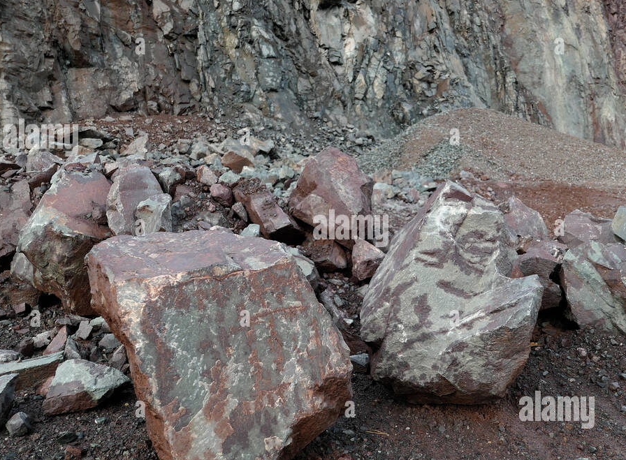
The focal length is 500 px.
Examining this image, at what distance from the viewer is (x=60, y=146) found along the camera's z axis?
9818mm

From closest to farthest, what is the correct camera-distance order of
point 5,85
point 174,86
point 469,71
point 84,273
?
point 84,273 → point 5,85 → point 174,86 → point 469,71

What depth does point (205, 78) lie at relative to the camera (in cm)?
1680

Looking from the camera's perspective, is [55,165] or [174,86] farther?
[174,86]

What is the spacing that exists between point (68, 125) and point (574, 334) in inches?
468

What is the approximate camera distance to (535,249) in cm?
477

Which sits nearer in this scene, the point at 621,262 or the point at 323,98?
the point at 621,262

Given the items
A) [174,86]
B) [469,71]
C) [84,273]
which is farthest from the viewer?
[469,71]

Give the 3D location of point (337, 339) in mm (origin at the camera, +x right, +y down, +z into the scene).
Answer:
(155, 675, 3051)

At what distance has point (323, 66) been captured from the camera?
1749 cm

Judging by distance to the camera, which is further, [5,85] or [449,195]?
[5,85]

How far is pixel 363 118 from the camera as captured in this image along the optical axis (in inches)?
689

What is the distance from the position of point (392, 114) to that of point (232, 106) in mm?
5622

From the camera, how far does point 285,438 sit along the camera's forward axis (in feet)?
9.02

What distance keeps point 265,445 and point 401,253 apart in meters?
1.97

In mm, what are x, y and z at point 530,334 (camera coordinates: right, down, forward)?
(1460, 697, 3236)

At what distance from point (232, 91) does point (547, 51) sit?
1781 cm

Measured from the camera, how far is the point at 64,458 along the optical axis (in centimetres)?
308

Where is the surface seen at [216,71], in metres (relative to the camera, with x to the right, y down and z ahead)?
(-3.04, -5.03, 16.67)

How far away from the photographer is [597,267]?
14.5ft

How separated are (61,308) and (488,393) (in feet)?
13.8

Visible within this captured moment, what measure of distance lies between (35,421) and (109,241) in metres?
1.40

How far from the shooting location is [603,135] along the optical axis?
25.6 metres
